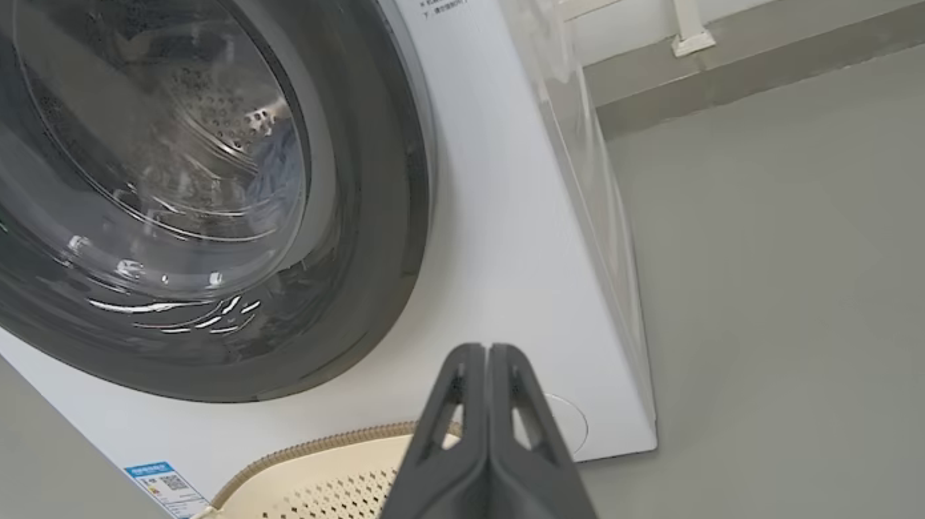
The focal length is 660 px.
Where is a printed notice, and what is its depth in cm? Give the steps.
Pixel: (156, 478)
Endpoints: (144, 465), (196, 514)
Apparent size = √((196 - 144)² + (514 - 465)²) = 71 px
Physical size ≈ 8.3 cm
Distance from the camera = focal length · physical size / apparent size = 660 · 8.3 / 71 = 77.2 cm
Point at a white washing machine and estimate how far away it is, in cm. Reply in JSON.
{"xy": [132, 19], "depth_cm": 43.1}
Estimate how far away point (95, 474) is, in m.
0.952
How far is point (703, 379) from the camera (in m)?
0.642
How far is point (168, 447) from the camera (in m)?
0.674
